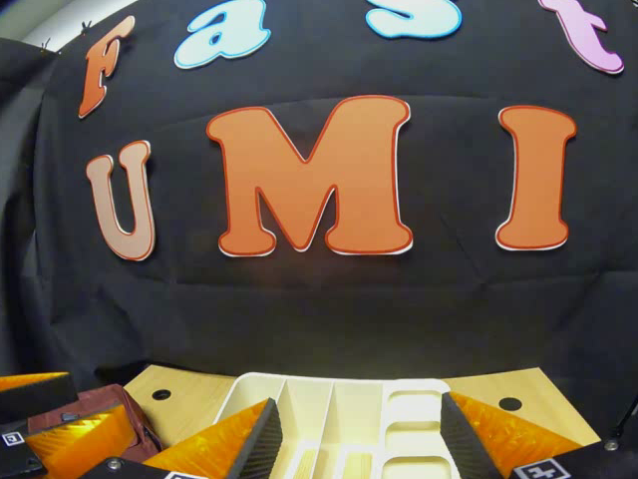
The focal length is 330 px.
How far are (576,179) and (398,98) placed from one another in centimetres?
40.5

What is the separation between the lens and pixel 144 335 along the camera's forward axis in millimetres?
754

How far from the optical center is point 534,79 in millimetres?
465

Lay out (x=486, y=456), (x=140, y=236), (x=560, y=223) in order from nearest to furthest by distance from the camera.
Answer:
(x=486, y=456) → (x=560, y=223) → (x=140, y=236)

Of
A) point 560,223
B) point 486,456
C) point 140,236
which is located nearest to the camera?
point 486,456

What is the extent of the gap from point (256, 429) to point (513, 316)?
2.193 ft

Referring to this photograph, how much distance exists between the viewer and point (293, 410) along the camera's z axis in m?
0.52

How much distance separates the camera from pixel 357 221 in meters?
0.58

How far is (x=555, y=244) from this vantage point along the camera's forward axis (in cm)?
52.8

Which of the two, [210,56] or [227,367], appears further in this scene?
[227,367]

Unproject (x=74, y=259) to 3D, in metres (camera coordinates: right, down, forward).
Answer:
(-0.726, 0.045, 0.743)

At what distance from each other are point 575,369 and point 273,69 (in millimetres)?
1114

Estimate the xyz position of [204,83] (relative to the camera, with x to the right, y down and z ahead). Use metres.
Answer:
(-0.254, -0.389, 0.595)

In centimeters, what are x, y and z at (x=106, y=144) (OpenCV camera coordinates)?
(-52.7, -27.7, 63.2)

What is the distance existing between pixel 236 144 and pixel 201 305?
424 millimetres

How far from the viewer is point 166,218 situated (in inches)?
26.94

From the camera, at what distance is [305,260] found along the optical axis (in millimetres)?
635

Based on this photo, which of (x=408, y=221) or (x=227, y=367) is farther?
(x=227, y=367)

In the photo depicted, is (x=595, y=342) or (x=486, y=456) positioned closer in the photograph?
(x=486, y=456)

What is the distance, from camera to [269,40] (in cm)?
54.8

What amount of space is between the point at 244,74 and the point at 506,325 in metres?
0.83

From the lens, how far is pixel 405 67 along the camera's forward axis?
51.4cm

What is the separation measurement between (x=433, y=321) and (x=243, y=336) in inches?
17.43
